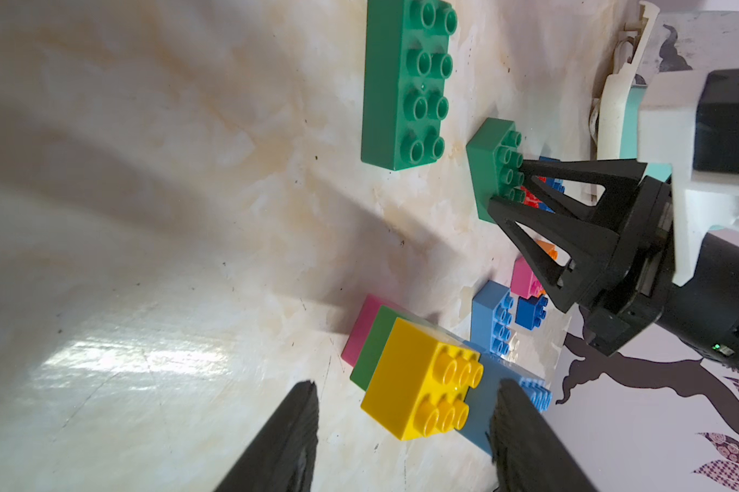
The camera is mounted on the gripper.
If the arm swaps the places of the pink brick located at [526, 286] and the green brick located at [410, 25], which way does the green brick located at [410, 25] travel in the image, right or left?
right
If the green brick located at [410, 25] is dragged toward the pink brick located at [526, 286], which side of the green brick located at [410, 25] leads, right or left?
right
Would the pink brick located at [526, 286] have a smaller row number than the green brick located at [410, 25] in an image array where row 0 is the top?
no
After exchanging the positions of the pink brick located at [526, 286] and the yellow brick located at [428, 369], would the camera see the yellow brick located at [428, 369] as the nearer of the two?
no
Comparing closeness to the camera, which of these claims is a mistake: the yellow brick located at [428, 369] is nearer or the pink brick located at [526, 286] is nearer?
the pink brick is nearer
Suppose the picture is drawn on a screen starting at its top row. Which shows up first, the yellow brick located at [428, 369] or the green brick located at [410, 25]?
the green brick
